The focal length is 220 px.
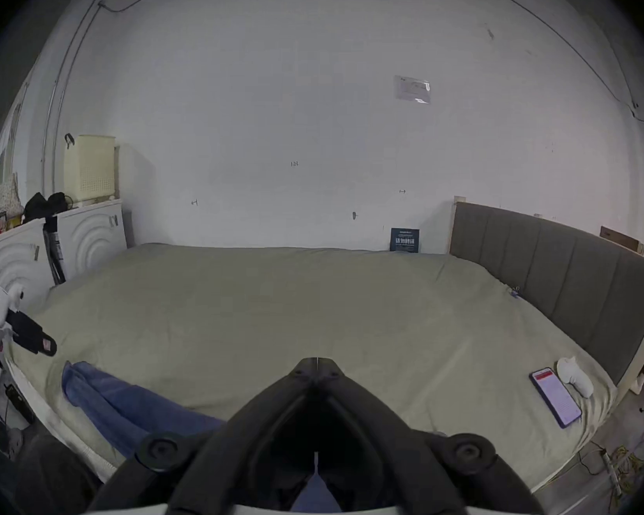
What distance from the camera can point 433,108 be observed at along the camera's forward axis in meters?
1.008

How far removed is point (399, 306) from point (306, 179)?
2.823ft

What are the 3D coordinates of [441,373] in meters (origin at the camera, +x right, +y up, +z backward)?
(0.232, -0.221, -0.349)

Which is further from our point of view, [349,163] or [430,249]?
[430,249]

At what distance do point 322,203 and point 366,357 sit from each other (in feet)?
3.092

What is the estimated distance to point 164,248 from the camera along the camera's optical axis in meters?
1.139

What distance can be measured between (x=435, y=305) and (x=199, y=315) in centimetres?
65.3

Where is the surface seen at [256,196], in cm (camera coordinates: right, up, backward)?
(-36.9, 34.6, -119.8)

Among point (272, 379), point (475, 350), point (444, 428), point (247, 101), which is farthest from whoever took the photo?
point (247, 101)

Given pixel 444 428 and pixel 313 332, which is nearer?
pixel 444 428

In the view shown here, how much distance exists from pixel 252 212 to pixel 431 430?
4.102ft

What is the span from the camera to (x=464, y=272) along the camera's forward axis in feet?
2.595

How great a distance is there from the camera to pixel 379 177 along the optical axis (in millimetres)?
1154

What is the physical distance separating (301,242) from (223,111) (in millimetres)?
929

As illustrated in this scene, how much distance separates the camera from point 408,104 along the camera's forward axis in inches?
39.91

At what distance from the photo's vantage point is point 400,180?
1.154 metres

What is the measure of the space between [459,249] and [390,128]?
76.1cm

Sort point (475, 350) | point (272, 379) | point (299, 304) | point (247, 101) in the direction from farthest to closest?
point (247, 101), point (299, 304), point (475, 350), point (272, 379)

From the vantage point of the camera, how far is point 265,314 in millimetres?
542

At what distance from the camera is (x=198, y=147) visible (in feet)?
3.648

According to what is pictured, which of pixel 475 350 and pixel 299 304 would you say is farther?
pixel 299 304

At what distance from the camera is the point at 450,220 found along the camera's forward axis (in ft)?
3.921

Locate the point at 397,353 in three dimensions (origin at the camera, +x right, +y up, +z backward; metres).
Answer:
(0.156, -0.197, -0.415)
